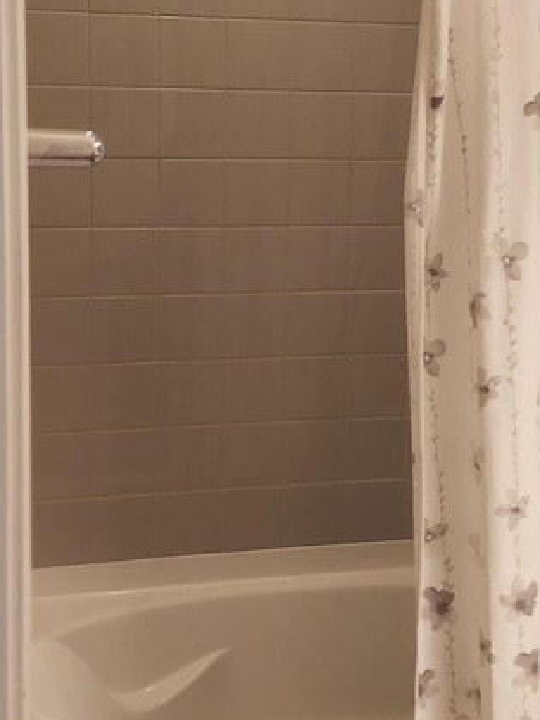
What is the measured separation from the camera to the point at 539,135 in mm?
1096

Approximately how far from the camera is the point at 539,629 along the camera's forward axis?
1.16 meters

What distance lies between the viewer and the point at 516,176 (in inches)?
43.0

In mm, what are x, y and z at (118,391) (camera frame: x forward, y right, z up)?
(1710, -283, -56)

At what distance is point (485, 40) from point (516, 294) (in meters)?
0.29

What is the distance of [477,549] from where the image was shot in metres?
1.14

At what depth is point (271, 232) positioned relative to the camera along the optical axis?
1.74m

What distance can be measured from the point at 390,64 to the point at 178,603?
107 centimetres

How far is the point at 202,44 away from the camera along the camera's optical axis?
5.35ft

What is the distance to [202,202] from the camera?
66.5 inches

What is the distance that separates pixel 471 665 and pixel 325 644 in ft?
2.04

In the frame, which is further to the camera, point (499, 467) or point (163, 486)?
point (163, 486)

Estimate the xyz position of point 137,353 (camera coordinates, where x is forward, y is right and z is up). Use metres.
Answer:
(1.71, -0.25, 0.01)

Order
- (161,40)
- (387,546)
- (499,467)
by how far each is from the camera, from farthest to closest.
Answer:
1. (387,546)
2. (161,40)
3. (499,467)

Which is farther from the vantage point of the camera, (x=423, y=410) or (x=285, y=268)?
(x=285, y=268)

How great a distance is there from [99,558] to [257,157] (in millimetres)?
807

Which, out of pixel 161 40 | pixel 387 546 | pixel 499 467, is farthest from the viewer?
pixel 387 546

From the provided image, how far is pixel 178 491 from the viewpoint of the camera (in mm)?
1775

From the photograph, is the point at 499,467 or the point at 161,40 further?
the point at 161,40

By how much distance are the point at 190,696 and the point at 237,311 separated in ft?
2.26

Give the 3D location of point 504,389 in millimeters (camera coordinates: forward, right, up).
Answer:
(1104, 269, -32)

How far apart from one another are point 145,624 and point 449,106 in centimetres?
104

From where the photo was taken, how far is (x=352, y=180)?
5.79 feet
